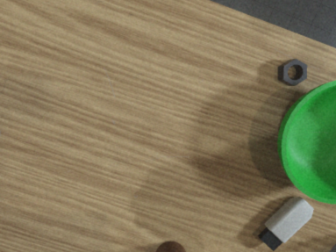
**Question:** I want to know how far the plug at (286, 222) is from the camera. Answer in a sentence.
**Answer:** It's about 21.5 centimeters away.

**Question:** How far is the nut at (298, 76) from where the picture was taken? Tell me briefly.
**Answer:** Roughly 20.6 centimeters from the viewpoint.

**Question:** From the camera, how far is pixel (77, 212)? Tell me briefly.
**Answer:** 20.5 centimeters from the camera.

**Question:** How far away from the viewer does pixel (224, 93) sit? Tell me briefly.
**Answer:** Estimated at 20.5 centimeters.

**Question:** In this picture, how far from the camera is pixel (47, 93)? Tell me briefly.
**Answer:** 18.9 centimeters from the camera.

**Question:** distance from the plug at (286, 222) to the nut at (298, 76)? Answer in a sentence.
**Answer:** That's roughly 10.6 centimeters.

